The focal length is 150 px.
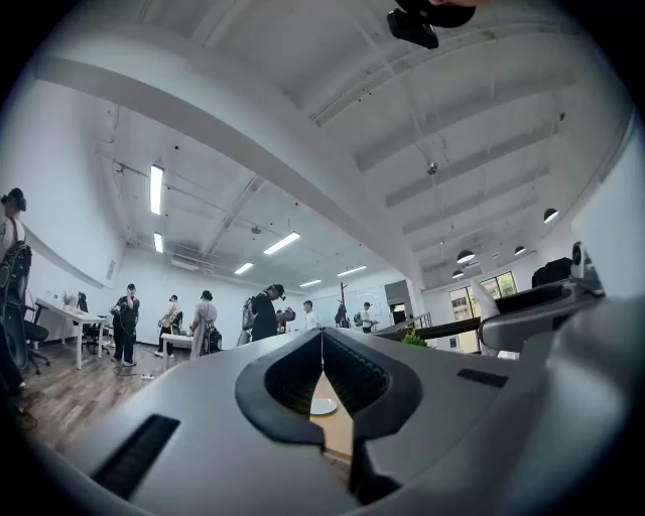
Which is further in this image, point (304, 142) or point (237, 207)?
point (237, 207)

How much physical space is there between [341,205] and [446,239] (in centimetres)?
570.8

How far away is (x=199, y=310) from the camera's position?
204.2 centimetres

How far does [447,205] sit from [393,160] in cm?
254.6

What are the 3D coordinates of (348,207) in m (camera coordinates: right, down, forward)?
(0.279, -0.537, 1.620)

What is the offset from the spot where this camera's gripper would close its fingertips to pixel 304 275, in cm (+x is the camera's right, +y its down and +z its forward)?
(-95.2, 99.6, 777.7)

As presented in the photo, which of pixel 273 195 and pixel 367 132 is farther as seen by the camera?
pixel 273 195

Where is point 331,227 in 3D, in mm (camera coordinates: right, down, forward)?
(243, -844, 4446)

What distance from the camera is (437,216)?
158.49 inches

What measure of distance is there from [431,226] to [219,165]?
5933mm

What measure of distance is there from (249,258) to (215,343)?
13.984 feet

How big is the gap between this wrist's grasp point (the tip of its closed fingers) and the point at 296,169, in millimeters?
1216

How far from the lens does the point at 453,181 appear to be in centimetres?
283.7

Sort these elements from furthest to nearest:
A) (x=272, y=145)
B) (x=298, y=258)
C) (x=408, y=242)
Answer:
(x=298, y=258), (x=408, y=242), (x=272, y=145)

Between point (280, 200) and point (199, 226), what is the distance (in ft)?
8.01

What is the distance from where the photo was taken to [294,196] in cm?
127.8

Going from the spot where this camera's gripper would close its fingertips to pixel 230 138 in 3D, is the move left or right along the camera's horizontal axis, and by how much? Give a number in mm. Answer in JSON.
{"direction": "left", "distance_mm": 607}

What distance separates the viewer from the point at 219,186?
247.3cm

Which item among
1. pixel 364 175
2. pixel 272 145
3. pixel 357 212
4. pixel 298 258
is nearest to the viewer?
pixel 272 145

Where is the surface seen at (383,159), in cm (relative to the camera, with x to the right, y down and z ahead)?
(106.2, -168.6, 230.7)

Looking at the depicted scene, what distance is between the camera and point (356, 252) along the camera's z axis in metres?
6.08

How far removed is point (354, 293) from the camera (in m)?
6.64

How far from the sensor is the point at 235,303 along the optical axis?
19.331ft

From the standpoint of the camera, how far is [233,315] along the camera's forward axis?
5.65m

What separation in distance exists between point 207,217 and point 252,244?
188.7 centimetres

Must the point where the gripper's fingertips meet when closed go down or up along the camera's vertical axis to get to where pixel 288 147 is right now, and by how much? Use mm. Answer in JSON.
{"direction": "up", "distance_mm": 944}

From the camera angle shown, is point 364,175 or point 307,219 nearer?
point 364,175
